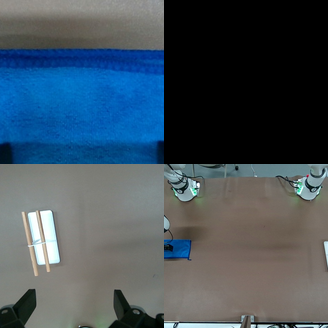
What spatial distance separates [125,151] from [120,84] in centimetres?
3.9

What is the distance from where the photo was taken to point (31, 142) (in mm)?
155

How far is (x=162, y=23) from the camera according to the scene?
0.136 metres

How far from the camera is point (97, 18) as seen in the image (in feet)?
0.451

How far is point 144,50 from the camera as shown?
14.0 centimetres

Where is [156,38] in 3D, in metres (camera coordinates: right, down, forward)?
(0.040, -0.023, 0.138)

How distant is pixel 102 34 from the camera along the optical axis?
0.140m

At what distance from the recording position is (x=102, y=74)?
0.142 metres

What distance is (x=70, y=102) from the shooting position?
147 mm

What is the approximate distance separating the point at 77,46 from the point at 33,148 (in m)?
0.062

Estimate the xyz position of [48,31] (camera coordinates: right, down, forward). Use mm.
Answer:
(-17, -27, 141)

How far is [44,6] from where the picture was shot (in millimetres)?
137

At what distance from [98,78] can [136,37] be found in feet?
0.098

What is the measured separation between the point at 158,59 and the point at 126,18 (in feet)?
0.091

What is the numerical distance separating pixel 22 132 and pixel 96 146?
0.042 meters

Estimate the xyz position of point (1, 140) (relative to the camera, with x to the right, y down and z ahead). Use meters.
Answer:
(-0.044, 0.032, 0.155)

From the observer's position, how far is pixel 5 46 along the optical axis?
0.144m
